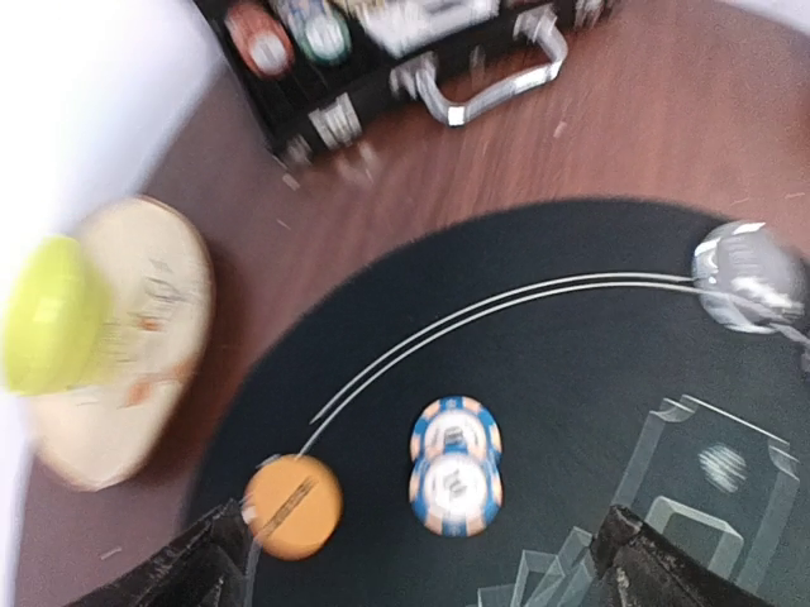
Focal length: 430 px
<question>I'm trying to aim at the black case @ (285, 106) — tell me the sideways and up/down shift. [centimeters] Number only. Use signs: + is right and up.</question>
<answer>[-9.8, 11.2]</answer>
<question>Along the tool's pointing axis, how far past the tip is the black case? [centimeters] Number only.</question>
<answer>24.7</answer>
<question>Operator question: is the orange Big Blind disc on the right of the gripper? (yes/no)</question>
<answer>No.</answer>
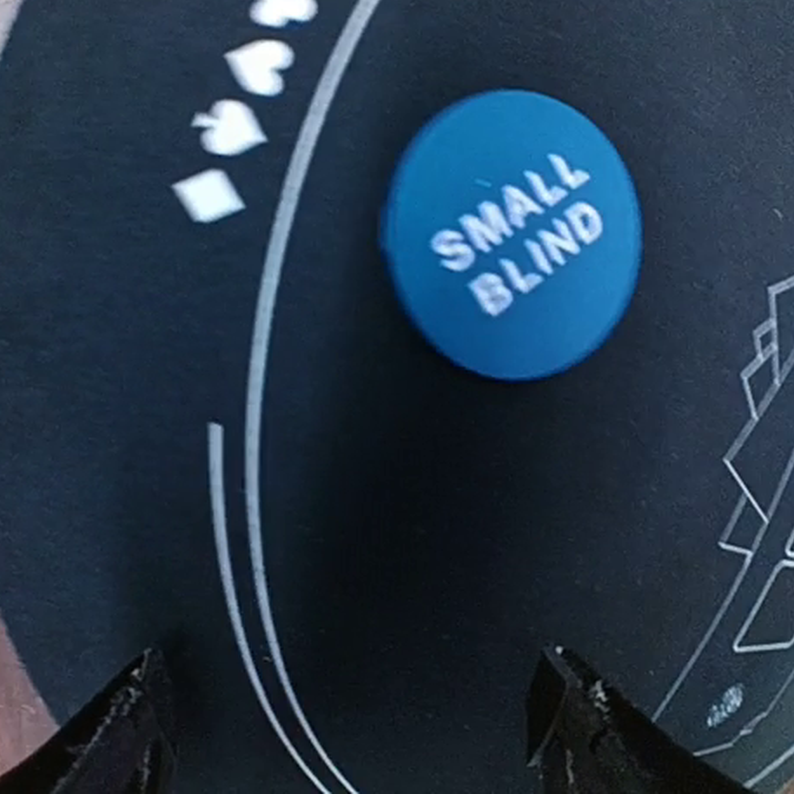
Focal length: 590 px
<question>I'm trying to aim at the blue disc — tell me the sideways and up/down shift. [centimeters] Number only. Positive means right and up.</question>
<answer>[2.5, 7.0]</answer>
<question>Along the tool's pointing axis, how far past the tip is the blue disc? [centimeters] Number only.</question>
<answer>3.1</answer>
